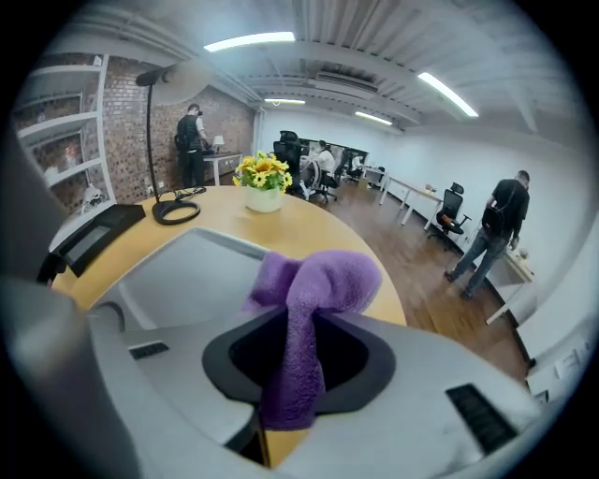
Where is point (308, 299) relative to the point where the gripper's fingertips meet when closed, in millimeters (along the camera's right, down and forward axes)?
(13, -9, -14)

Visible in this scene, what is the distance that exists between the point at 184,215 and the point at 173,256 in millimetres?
309

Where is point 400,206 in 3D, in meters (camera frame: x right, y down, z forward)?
(3.009, -0.893, 3.642)

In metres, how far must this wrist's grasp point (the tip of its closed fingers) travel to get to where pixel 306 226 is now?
0.307

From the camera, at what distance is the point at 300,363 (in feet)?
0.272

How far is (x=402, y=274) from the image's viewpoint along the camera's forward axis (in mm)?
1346

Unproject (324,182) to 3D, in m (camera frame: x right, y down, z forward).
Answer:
(0.479, -1.019, 2.574)

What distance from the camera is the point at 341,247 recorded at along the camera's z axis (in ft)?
1.139

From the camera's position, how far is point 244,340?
0.185 feet

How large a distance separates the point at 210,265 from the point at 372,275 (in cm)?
16.8

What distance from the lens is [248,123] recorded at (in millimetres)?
3880

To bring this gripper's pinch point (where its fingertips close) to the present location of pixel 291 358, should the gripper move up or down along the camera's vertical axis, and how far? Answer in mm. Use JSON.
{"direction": "down", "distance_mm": 37}

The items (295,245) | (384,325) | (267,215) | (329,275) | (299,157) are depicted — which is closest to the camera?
(384,325)

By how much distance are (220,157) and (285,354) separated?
2.889 m

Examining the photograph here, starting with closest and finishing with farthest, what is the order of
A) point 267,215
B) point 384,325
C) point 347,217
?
point 384,325 < point 267,215 < point 347,217

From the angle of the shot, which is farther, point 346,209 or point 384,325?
point 346,209

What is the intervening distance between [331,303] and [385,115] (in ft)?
19.274

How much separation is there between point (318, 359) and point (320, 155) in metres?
2.762

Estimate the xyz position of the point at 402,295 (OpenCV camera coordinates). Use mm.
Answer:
(992, 565, 1114)

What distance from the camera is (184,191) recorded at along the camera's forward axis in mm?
487

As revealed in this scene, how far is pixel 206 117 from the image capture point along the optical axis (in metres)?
2.213

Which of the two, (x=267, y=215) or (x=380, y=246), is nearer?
(x=267, y=215)

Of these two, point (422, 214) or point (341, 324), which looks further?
point (422, 214)

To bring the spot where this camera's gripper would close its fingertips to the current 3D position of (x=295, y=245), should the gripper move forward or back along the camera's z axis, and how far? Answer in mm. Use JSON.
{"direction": "forward", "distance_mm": 221}

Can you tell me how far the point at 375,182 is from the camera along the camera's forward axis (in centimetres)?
498.7

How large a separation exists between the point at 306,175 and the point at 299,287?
2134 mm

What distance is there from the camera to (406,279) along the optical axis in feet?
4.247
